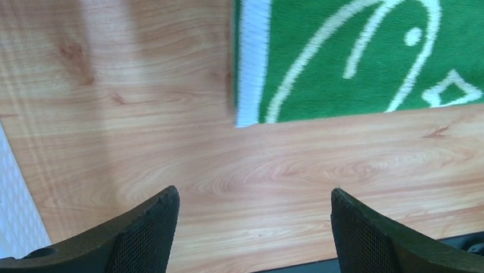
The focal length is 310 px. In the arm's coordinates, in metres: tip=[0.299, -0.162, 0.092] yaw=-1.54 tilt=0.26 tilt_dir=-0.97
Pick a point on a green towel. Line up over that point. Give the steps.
Green towel: pixel (340, 36)
Spot straight below the gripper: (228, 102)
Error right in the image: about 0.069 m
Error up in the image: about 0.042 m
Image right, in the arm's axes = (cos(yaw), sin(yaw)) = (cos(-1.54), sin(-1.54)) = (0.031, -1.000)
Image up, in the arm's axes = (-sin(yaw), cos(yaw)) = (1.000, 0.031)
Move = error right * image right + error up * image up = 0.069 * (0.031, -1.000) + 0.042 * (1.000, 0.031) = (0.044, -0.068) m
New position = tip + move = (0.299, -0.162) + (0.044, -0.068) = (0.343, -0.230) m
Distance to move = sqrt(0.044^2 + (-0.068)^2) = 0.081 m
Already lined up (within 0.02 m)? 0.081 >= 0.02, so no
